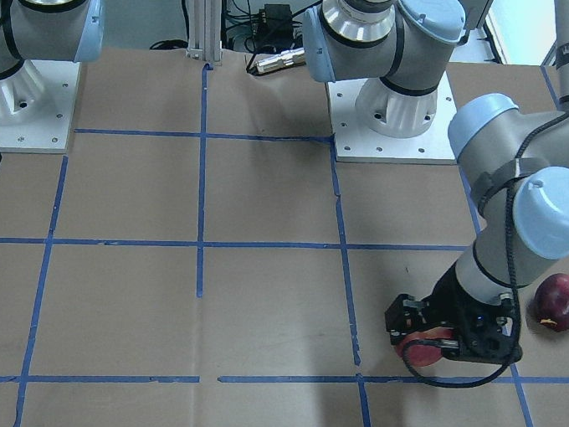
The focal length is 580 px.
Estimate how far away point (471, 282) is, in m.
0.634
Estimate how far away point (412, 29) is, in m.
0.927
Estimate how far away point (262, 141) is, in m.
1.092
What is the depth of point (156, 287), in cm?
93.0
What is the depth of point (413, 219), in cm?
101.9
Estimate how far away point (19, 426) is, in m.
0.803
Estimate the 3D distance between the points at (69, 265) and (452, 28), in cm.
71.8
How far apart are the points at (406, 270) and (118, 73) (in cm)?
68.6
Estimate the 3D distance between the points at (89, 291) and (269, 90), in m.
0.543
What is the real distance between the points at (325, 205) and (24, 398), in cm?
58.2
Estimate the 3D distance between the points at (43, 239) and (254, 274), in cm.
35.2
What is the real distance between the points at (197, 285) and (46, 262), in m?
0.246
